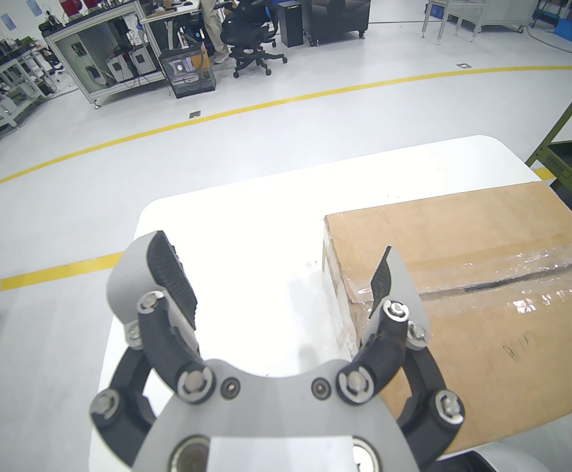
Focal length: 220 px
far object the point at (142, 27) vs the point at (249, 369): the point at (142, 27)
the point at (430, 379) z distance from camera: 0.071 m
the point at (237, 357) z-depth: 0.348 m
camera depth of the point at (48, 181): 1.821 m
